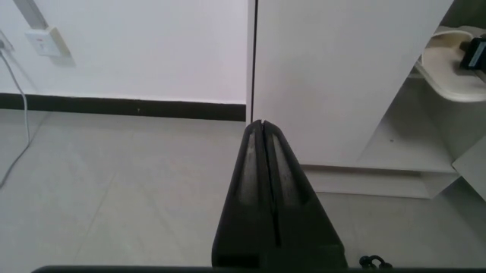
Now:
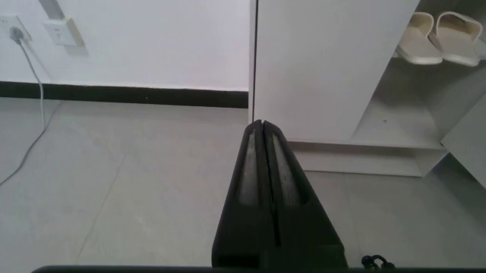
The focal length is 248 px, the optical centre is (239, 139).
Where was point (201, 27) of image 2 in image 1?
[196, 38]
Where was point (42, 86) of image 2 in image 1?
[25, 97]
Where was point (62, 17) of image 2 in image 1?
[45, 27]
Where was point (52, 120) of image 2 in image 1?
[37, 133]
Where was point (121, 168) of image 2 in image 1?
[110, 188]
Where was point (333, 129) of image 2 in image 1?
[338, 153]
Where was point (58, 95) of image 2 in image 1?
[44, 106]
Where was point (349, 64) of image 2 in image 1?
[358, 87]
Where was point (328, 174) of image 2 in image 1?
[330, 195]
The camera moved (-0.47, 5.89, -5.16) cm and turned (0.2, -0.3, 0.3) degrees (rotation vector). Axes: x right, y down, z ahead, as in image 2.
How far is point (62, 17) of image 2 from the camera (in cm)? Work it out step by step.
In image 1: (45, 27)
Lens distortion: small
Corrected for the turn = (45, 27) rotated by (-0.2, 0.3, -0.3) degrees = (47, 30)
Shift in x = 47 - 62 = -15 px
Pixels from centre = 47 - 239 = -192 px
Depth = (focal length * move right - pixels from centre * move ahead) / shift = (248 * (-0.47) - (-192) * (-5.16)) / (-15) = (-116.56 - 990.72) / (-15) = -1107.28 / (-15) = 73.8 cm
